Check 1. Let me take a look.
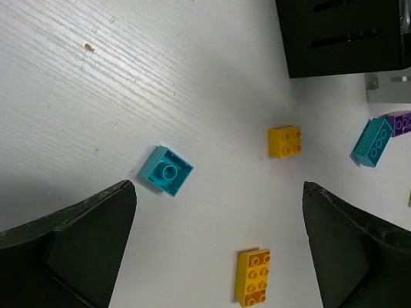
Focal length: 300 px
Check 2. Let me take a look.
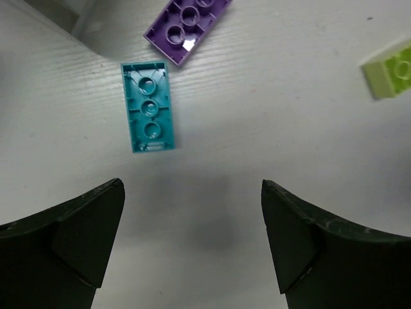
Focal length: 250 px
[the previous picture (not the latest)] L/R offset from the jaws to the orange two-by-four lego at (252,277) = Right by 3 centimetres.
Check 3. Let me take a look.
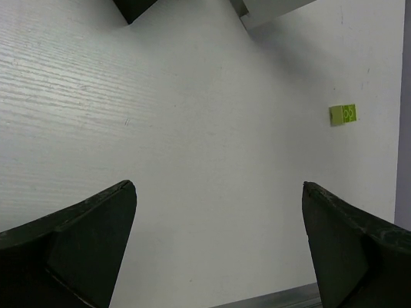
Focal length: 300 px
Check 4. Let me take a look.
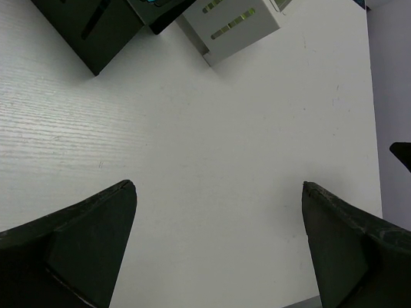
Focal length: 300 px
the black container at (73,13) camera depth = 27 centimetres.
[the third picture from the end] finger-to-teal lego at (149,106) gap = 7 centimetres.
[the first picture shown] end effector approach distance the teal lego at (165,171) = 7 centimetres.
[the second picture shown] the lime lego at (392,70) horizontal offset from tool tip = Right by 16 centimetres.
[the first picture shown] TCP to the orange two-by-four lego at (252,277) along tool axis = 2 centimetres.
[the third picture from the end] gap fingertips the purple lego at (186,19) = 12 centimetres.
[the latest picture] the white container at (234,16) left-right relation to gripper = Right.
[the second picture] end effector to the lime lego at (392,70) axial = 10 centimetres.
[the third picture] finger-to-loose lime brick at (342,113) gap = 42 centimetres.
